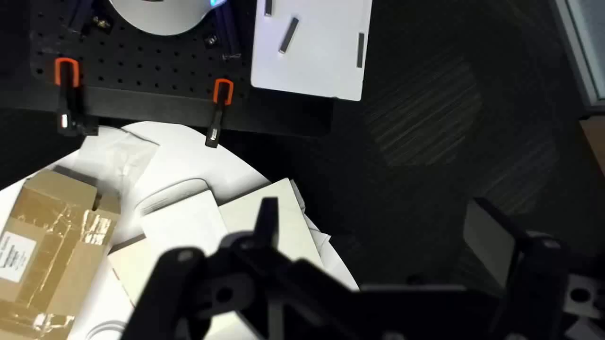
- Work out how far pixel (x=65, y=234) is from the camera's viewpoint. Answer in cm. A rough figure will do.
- about 59 cm
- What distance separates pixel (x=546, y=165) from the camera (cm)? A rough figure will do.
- about 191 cm
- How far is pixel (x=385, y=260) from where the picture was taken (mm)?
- about 1714 mm
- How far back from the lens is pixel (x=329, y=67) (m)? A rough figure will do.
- about 0.60 m
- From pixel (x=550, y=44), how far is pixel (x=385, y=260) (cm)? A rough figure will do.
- about 142 cm
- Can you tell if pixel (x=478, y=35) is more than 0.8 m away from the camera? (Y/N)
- Y
